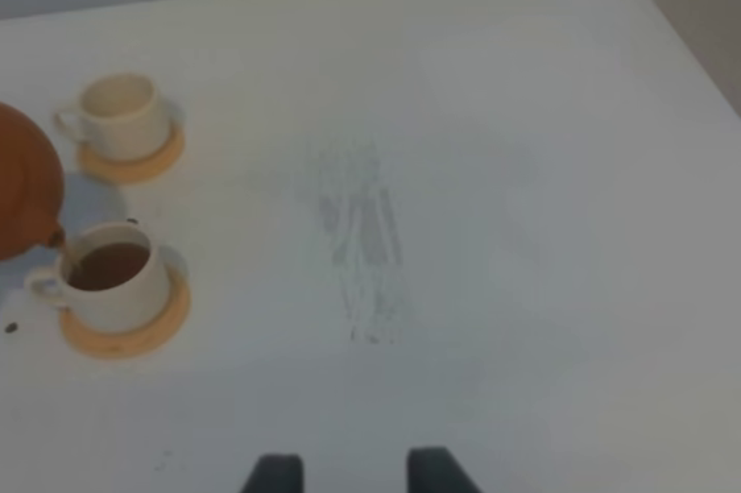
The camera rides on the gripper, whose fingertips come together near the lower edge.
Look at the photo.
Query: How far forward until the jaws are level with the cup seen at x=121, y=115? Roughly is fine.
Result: Roughly 39 cm
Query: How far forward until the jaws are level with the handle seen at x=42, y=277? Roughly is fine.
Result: Roughly 30 cm
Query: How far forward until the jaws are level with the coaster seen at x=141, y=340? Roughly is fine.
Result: Roughly 28 cm
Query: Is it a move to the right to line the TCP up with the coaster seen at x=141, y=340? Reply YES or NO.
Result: NO
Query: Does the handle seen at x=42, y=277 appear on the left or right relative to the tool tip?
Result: Left
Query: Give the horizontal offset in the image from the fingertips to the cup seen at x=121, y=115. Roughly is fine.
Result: 12 cm left
